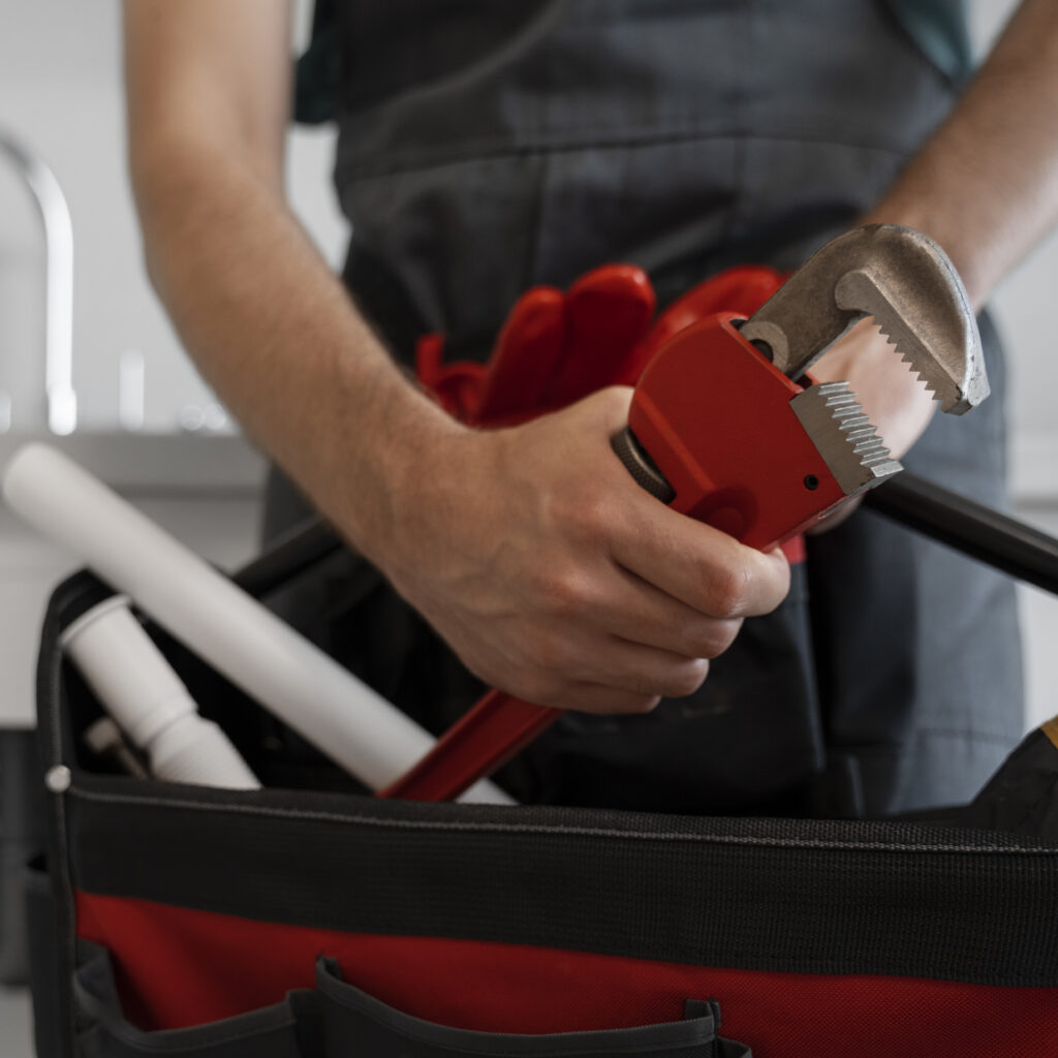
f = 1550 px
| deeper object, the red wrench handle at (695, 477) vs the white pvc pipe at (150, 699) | The white pvc pipe |
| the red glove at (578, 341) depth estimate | 736 millimetres |
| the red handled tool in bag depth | 593 millimetres |
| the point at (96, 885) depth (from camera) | 705 millimetres |
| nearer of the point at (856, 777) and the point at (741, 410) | The point at (741, 410) |
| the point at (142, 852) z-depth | 686 millimetres |
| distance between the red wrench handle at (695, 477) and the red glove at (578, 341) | 152 millimetres |
